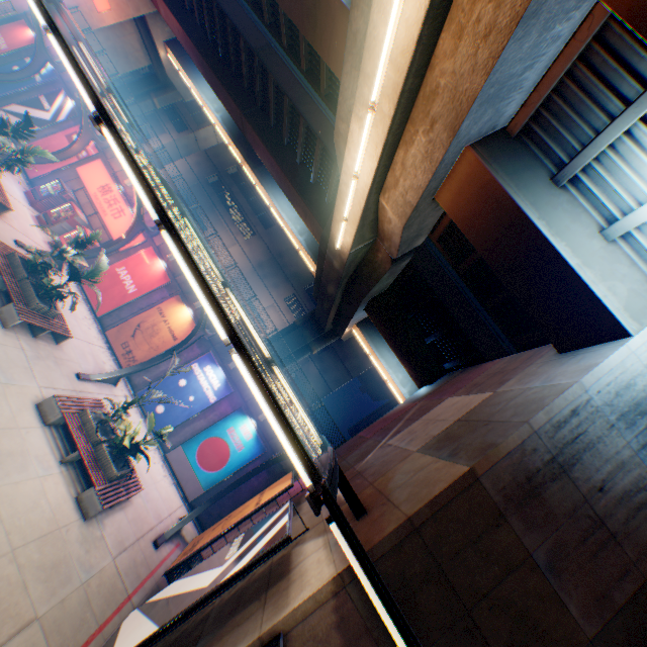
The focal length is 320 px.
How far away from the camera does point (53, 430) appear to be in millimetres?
10320

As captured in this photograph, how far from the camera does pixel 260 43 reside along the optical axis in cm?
1919

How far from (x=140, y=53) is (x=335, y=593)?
45.1m

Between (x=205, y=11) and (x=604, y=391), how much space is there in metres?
30.4

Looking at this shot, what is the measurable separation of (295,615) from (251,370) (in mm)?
4180

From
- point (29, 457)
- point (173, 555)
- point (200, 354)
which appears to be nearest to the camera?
point (29, 457)

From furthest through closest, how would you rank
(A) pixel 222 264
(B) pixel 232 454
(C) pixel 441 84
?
(A) pixel 222 264 → (B) pixel 232 454 → (C) pixel 441 84

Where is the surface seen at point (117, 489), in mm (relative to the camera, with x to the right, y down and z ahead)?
(-6742, 5450, 10602)

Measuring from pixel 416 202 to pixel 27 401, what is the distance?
1339 centimetres

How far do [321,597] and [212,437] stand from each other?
12.9m

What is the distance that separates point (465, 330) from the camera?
49.9 feet

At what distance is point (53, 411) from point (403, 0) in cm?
1407

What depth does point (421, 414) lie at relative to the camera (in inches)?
492

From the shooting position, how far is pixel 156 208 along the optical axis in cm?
505

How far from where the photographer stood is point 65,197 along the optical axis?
754 inches

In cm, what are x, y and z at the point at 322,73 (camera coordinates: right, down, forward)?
(-2, -1103, 1426)

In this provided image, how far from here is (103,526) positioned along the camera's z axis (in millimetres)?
10062

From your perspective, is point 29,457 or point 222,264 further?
point 222,264

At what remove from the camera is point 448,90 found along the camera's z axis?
7.00m

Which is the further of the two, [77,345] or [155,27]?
[155,27]

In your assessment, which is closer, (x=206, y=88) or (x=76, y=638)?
(x=76, y=638)

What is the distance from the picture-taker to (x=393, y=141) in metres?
8.87

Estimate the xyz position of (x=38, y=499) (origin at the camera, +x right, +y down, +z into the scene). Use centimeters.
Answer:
(-744, 461, 845)
